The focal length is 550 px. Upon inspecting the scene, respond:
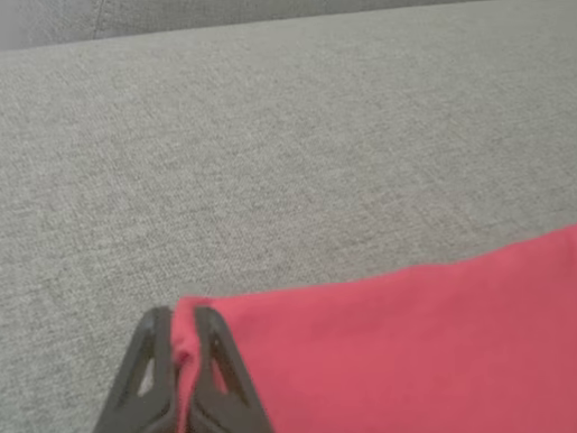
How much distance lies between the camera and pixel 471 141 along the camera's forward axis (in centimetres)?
23.1

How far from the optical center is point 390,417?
139 millimetres

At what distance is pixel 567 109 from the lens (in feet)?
0.871

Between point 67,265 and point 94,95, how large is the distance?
0.277ft

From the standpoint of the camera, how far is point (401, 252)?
7.09 inches

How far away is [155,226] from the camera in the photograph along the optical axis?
164 mm

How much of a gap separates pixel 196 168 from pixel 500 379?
0.110m

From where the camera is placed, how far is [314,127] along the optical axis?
0.216m

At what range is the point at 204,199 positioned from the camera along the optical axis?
17.6 cm

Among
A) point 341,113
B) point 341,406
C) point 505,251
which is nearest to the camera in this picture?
point 341,406

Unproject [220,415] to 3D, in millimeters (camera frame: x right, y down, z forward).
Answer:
(-9, 28, 75)

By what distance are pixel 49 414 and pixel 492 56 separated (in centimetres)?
25.7

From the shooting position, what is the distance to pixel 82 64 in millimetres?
220

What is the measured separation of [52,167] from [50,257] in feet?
0.126

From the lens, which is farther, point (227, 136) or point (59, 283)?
point (227, 136)

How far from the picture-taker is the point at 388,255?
0.584 feet

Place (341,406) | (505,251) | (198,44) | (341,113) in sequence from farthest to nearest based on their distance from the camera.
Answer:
(198,44) > (341,113) > (505,251) > (341,406)

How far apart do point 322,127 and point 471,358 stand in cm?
10.1

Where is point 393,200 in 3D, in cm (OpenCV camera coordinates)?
(3.4, -0.5, 19.7)

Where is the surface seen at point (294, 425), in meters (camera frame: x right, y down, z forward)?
(0.002, 0.050, 0.130)

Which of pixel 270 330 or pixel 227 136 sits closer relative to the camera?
pixel 270 330

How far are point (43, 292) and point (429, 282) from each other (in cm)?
11.1

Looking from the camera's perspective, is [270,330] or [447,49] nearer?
[270,330]
